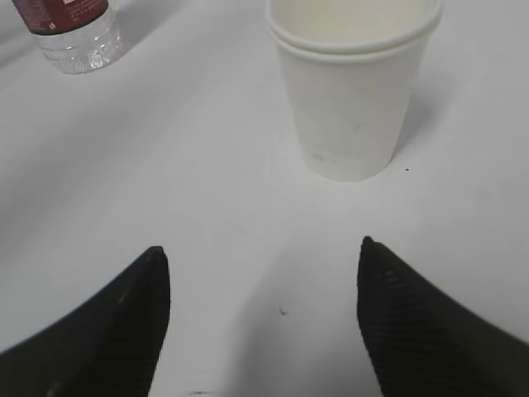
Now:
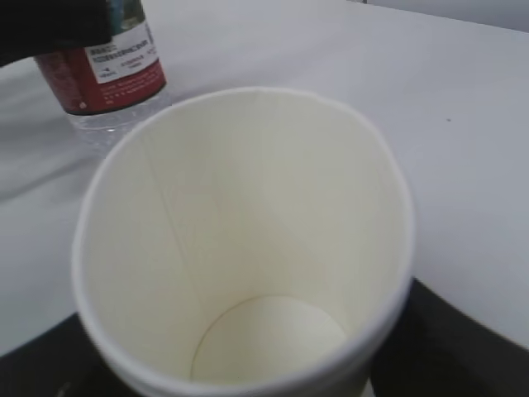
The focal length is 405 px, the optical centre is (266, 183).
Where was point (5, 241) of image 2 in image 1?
[29, 137]
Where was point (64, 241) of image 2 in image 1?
[81, 125]
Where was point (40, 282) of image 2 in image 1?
[81, 150]
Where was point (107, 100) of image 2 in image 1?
[73, 18]
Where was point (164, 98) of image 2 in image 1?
[114, 11]
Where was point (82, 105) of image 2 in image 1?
[51, 26]
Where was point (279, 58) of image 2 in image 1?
out of view
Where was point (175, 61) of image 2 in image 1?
out of view
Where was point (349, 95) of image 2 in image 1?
out of view
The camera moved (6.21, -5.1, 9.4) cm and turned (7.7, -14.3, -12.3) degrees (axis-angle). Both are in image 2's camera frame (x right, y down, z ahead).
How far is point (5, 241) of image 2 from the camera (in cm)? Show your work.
Match in image 1: (29, 137)
Lens distortion: small
Without the rotation = (29, 137) rotated by (-7.7, 14.3, 12.3) degrees = (159, 160)
Disparity in x = 159 - 5 = 154 px
Pixels from centre = 159 - 266 = -107 px
Depth = (focal length * move right - pixels from centre * move ahead) / disparity = (405 * 6.21 - (-107) * 9.4) / 154 = (2515.05 - (-1005.8)) / 154 = 3520.85 / 154 = 22.9 cm
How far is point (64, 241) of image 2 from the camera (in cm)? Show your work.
Match in image 1: (81, 125)
Lens distortion: small
Without the rotation = (81, 125) rotated by (-7.7, 14.3, 12.3) degrees = (203, 157)
Disparity in x = 203 - 64 = 139 px
Pixels from centre = 203 - 266 = -63 px
Depth = (focal length * move right - pixels from centre * move ahead) / disparity = (405 * 6.21 - (-63) * 9.4) / 139 = (2515.05 - (-592.2)) / 139 = 3107.25 / 139 = 22.4 cm
